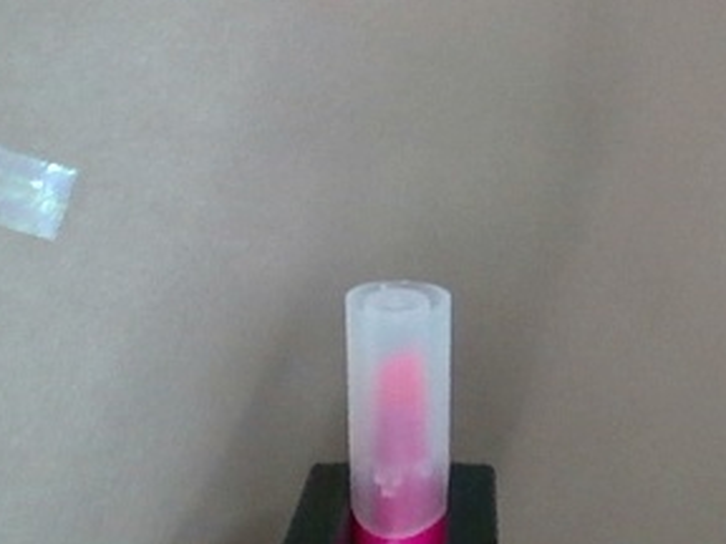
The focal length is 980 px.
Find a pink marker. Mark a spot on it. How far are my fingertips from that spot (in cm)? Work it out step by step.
Where the fingertips would meet: pixel (397, 523), depth ≈ 16.4 cm
Pink marker: pixel (397, 321), depth ≈ 13.5 cm
Forward = object depth − fingertip depth = 13.5 − 16.4 = -2.9 cm
Right of the fingertips ≈ 0.2 cm
Down from the fingertips ≈ -3.9 cm
Straight-line distance = √(forward² + right² + down²) = √((-2.9)² + 0.2² + (-3.9)²) = 4.9 cm
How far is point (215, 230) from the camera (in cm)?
33.5
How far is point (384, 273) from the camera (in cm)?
34.8
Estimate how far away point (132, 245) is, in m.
0.328
